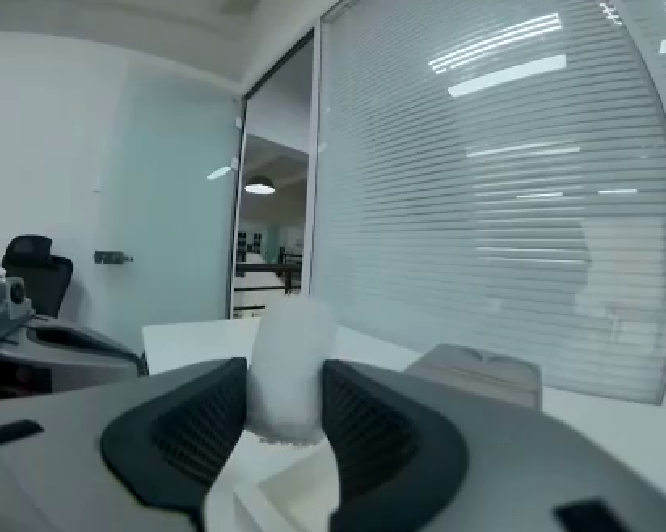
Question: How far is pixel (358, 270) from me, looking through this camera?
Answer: About 79.3 cm

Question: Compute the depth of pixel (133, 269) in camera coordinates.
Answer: About 109.9 cm

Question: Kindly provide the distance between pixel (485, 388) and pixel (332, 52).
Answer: About 123.2 cm

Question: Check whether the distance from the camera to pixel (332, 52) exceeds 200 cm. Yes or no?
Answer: No

